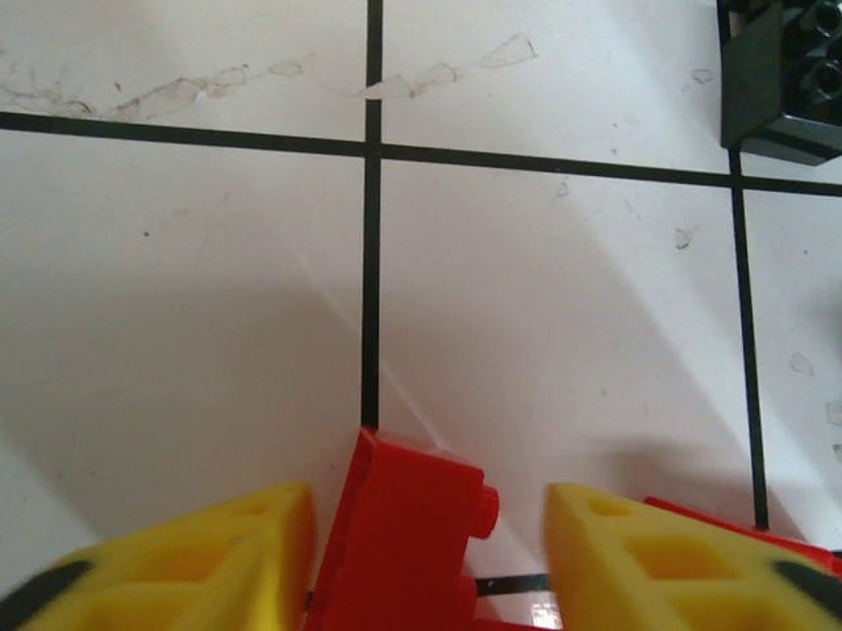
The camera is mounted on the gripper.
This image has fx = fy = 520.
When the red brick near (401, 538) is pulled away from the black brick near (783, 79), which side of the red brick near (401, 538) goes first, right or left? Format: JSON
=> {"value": "left"}
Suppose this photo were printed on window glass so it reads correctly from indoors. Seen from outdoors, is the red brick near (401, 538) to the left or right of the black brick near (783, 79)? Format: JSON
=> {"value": "right"}
